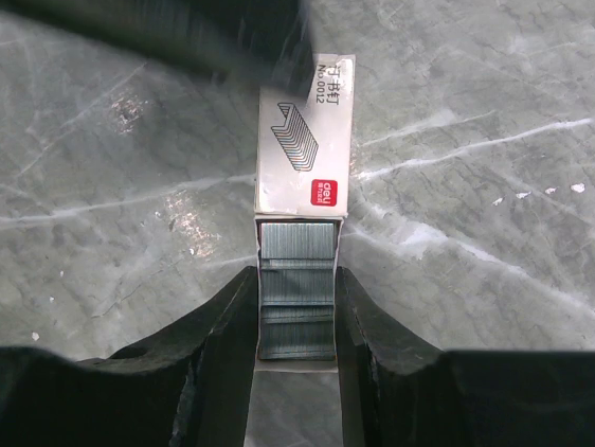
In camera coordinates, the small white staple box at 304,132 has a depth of 135 mm.
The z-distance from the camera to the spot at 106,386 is 45 mm.
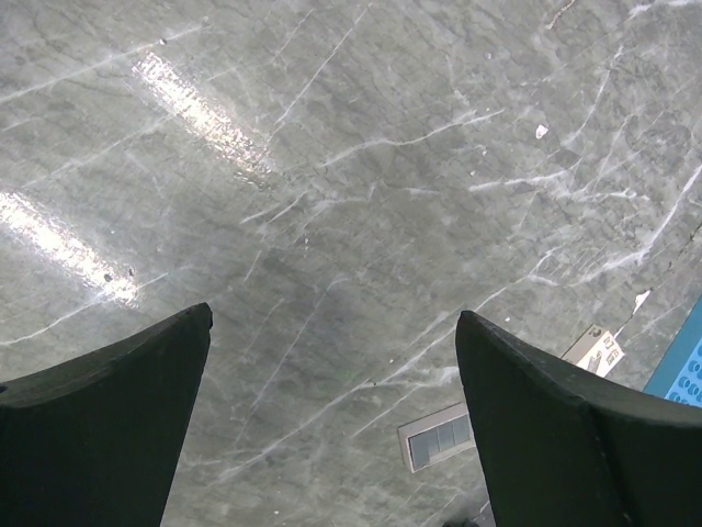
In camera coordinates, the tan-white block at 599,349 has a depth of 332 mm.
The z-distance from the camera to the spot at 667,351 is 380 mm.
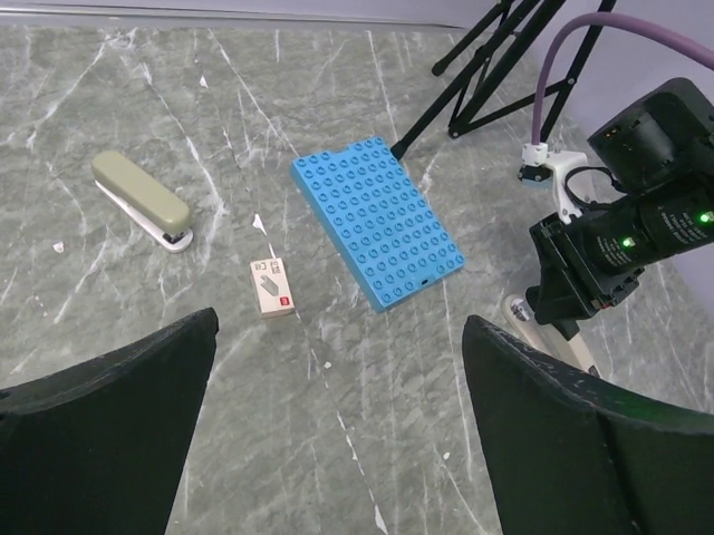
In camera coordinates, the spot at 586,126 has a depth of 762 mm.
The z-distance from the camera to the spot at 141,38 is 503 mm.
